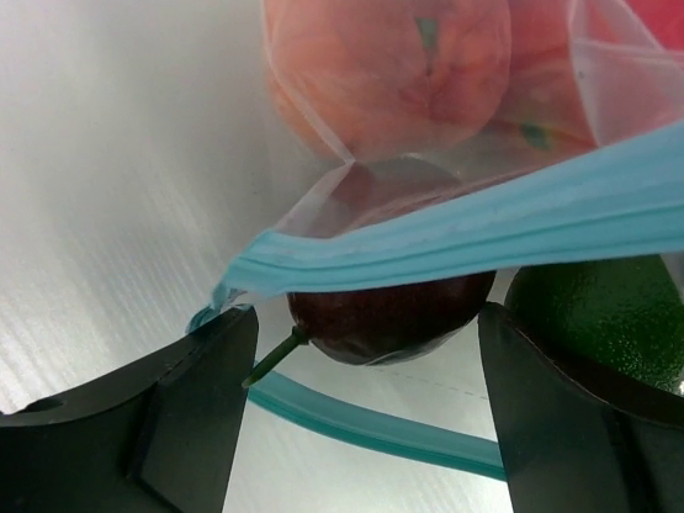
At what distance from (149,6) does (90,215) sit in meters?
0.067

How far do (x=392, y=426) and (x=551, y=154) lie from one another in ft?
0.356

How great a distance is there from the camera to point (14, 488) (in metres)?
0.056

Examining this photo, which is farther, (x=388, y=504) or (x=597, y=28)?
(x=388, y=504)

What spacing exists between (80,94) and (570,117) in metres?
0.144

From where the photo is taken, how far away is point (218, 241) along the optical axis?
16.1 centimetres

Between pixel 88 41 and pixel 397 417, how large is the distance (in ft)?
0.533

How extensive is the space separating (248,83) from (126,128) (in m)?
0.041

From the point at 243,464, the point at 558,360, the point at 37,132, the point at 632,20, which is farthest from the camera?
the point at 243,464

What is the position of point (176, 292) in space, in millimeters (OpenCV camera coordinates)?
(-54, 12, 160)

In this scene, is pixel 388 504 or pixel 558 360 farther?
pixel 388 504

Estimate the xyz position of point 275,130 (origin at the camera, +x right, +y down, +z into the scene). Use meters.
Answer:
(-0.022, -0.042, 0.162)

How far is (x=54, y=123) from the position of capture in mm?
148

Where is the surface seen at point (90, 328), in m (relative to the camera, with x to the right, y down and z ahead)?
(-0.080, 0.023, 0.155)

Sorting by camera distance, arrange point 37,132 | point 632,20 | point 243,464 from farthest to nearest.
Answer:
point 243,464, point 37,132, point 632,20

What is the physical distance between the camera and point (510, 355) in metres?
0.115

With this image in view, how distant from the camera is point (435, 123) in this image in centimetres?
11.5

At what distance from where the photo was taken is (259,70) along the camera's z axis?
0.521 feet

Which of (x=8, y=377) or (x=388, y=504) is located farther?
(x=388, y=504)

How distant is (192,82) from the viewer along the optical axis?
15.5 centimetres

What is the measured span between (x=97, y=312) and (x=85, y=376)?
0.021 metres

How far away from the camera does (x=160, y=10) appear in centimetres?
15.1

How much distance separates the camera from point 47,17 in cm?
14.4
